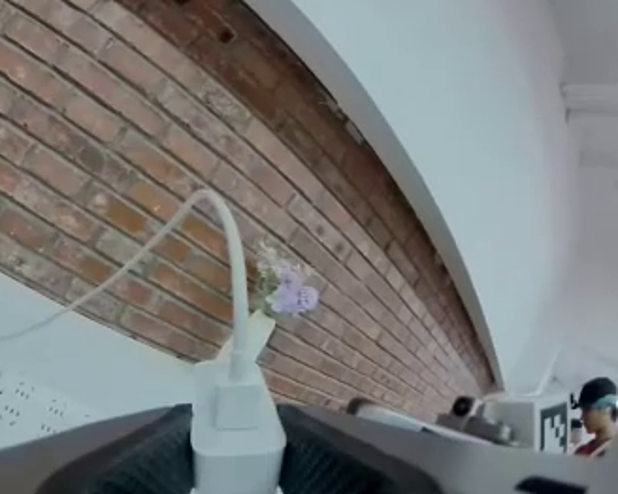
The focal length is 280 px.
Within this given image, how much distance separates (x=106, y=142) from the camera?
0.411 meters

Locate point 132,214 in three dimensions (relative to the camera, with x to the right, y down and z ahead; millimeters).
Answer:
(-327, -68, 467)

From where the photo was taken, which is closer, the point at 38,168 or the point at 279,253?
the point at 38,168

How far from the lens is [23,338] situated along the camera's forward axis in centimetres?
27.0

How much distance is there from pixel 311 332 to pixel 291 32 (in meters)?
0.738

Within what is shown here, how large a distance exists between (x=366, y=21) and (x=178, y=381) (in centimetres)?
82.3

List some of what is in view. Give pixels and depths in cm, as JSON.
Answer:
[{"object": "power strip", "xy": [29, 402], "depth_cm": 20.0}, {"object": "charger", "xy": [236, 466], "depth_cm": 7.9}]

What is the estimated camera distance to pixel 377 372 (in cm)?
108.6

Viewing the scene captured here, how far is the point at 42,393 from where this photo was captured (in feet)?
0.746

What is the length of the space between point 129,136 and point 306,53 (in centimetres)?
38.1

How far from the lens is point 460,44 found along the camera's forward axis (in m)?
0.693

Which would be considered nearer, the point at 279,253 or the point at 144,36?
the point at 144,36

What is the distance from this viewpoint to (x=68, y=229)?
400 mm

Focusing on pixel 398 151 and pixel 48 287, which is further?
pixel 398 151

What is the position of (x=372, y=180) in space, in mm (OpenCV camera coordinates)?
(177, -184, 800)

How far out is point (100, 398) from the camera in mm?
302

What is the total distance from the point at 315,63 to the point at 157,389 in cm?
70.6

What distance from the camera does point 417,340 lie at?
1.192m
